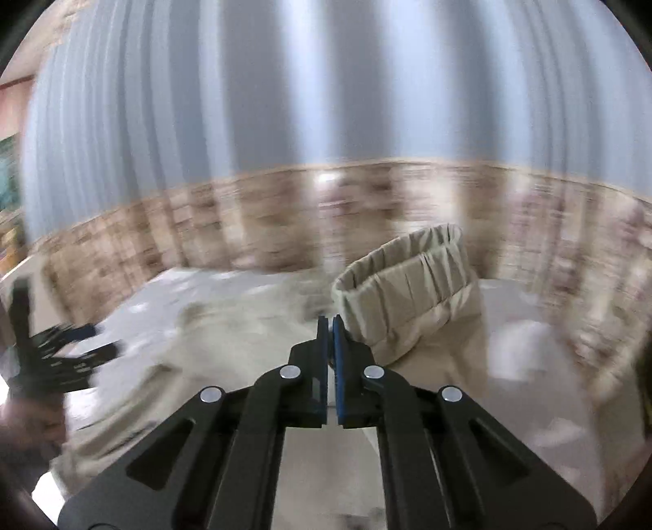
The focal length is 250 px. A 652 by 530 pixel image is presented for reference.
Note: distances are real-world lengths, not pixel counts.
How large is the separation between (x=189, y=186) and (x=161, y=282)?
30.0 cm

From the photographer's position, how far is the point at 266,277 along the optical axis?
602 mm

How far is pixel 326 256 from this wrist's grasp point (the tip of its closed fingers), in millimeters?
582

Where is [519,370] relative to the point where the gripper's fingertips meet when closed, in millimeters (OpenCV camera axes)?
(274, 120, 124)

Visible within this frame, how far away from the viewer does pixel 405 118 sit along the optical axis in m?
0.476

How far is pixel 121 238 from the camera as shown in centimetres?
76.8

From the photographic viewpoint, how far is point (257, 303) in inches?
18.44

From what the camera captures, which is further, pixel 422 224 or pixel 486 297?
pixel 422 224

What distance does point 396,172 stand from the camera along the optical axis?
0.555 meters

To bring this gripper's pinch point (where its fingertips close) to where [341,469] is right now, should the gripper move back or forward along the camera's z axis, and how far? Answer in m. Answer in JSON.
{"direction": "forward", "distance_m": 0.065}

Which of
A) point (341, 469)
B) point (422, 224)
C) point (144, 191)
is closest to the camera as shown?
point (341, 469)

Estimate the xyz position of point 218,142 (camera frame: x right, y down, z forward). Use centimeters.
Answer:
(-26.7, -29.3, 53.0)

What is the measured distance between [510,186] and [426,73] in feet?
1.060

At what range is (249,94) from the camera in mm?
469

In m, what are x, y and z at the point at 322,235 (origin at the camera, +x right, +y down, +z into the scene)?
(-0.009, -0.071, 0.679)

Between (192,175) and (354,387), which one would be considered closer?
(354,387)

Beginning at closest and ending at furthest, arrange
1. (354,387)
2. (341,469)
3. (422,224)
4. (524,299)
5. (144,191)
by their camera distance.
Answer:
(354,387) < (341,469) < (524,299) < (422,224) < (144,191)

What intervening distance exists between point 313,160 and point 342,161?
0.089 m

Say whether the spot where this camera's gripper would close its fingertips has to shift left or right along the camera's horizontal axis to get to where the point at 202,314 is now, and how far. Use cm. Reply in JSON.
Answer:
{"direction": "left", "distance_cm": 24.4}

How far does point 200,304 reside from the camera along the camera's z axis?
1.533ft

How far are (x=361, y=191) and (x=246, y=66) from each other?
0.411 m

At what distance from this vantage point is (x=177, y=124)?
0.527m

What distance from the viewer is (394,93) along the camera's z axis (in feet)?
1.486

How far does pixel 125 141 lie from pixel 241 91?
50.8 cm

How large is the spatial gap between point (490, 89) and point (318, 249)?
2.029 ft

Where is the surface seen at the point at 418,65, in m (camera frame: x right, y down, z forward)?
(0.195, -0.412, 0.384)
